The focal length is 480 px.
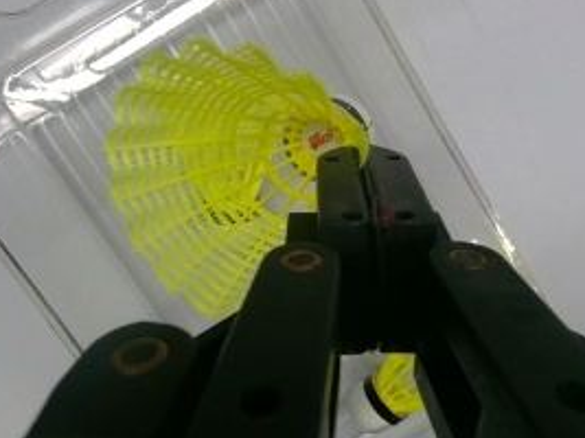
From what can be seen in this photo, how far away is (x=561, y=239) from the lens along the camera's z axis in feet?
0.820

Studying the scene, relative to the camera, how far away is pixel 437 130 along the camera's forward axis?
242 mm

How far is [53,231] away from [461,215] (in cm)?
20.7

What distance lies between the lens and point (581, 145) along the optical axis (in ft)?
0.803

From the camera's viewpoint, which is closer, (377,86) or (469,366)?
(469,366)

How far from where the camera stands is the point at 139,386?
5.7cm

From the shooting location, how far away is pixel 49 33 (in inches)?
9.20

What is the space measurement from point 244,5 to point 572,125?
0.600ft

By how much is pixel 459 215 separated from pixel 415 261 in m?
0.173

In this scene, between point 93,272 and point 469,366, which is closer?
point 469,366

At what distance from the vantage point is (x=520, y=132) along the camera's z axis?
0.244 m

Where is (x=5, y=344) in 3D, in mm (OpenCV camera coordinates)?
(-141, 62, 248)

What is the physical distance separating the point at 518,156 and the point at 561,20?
0.245ft

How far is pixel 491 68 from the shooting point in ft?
0.787

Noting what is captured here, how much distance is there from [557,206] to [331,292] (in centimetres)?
22.4

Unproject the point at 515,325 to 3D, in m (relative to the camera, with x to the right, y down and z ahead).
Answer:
(0.031, 0.015, 0.063)

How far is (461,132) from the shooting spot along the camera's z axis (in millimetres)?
243

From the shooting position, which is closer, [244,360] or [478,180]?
[244,360]

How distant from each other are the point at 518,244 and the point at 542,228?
1.6cm

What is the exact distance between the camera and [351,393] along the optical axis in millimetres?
251

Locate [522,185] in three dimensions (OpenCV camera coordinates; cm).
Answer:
(12.4, -1.8, 24.6)
